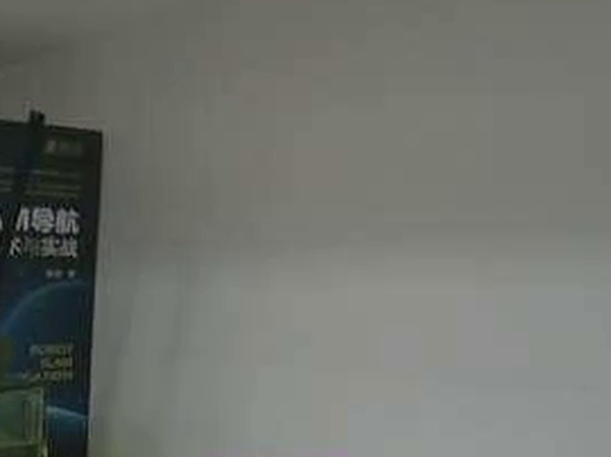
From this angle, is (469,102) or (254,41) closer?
(469,102)

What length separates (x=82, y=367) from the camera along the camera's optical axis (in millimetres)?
631

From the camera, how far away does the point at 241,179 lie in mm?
539

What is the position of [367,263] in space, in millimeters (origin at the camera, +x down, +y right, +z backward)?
(19, 32, -474)

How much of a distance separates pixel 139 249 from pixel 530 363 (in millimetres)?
296

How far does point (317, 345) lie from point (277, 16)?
0.622 feet

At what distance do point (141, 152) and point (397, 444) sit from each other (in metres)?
0.275

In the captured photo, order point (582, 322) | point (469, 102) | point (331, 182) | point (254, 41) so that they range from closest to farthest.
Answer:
point (582, 322), point (469, 102), point (331, 182), point (254, 41)

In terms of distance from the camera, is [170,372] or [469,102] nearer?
[469,102]

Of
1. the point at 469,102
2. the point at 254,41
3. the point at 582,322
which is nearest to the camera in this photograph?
the point at 582,322

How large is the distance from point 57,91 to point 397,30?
12.40 inches

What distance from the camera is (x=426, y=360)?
1.459ft

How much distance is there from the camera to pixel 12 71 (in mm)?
717

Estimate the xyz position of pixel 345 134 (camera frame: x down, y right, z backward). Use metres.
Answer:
(-0.049, 0.020, -0.488)

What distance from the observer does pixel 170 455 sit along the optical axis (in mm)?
572

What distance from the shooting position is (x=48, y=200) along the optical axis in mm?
608

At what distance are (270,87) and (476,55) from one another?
13.4 cm

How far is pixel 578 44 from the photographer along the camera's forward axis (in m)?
0.404

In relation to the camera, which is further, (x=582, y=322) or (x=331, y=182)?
(x=331, y=182)

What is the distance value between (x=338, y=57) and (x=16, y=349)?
29.6cm

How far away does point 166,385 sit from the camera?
577 mm

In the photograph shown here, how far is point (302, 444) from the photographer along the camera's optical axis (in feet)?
1.626

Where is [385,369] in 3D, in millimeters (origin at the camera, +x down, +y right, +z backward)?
(74, 41, -462)
